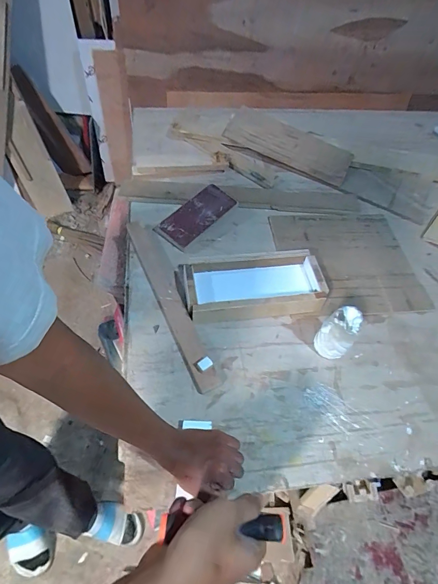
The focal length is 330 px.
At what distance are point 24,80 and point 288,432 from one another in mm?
1722

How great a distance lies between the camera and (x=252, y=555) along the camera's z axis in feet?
0.926

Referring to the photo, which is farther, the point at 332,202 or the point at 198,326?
the point at 332,202

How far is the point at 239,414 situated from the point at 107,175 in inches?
59.43

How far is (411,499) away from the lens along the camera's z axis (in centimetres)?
101.4

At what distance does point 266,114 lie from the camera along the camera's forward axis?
99.2 cm

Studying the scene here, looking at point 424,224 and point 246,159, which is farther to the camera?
point 246,159

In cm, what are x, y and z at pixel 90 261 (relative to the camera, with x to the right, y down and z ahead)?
(-61.4, -14.5, 158.7)

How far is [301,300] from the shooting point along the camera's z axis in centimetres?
64.8

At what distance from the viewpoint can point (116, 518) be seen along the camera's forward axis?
3.243 feet

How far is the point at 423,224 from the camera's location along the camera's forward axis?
0.822 meters

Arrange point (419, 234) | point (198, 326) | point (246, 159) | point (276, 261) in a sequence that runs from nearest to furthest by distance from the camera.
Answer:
1. point (198, 326)
2. point (276, 261)
3. point (419, 234)
4. point (246, 159)

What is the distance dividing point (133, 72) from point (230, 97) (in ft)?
1.339

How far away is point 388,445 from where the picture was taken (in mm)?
557

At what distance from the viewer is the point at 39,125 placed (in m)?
1.548

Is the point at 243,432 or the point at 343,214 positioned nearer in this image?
the point at 243,432

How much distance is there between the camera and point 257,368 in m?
0.621

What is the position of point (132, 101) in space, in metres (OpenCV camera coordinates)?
(-0.372, -0.815, 1.419)

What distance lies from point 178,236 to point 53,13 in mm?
1149

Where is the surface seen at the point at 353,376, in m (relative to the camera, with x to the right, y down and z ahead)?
(0.253, 0.160, 0.624)

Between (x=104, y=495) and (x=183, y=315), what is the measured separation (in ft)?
2.636

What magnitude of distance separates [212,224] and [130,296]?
0.845ft

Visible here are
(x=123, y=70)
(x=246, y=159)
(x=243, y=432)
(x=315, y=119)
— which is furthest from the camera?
(x=123, y=70)
